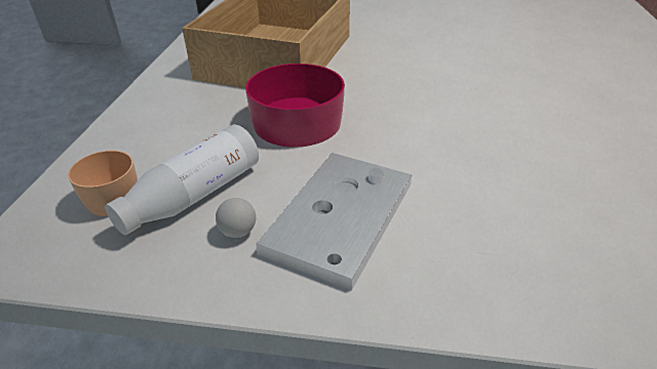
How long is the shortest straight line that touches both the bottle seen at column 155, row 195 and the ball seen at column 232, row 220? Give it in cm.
3.0 centimetres

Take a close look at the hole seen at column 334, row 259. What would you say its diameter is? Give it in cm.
1.2 centimetres

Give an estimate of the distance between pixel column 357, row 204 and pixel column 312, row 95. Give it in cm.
21.1 centimetres

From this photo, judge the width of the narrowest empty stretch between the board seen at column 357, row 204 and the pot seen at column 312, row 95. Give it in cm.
3.6 centimetres

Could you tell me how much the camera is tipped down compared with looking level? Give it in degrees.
39 deg

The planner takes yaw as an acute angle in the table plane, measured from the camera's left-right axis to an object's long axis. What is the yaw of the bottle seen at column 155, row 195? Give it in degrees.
50 deg

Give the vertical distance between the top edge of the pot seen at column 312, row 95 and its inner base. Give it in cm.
4.3 centimetres

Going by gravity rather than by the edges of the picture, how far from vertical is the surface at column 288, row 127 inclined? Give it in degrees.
4 deg

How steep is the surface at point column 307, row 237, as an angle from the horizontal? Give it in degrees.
0 deg

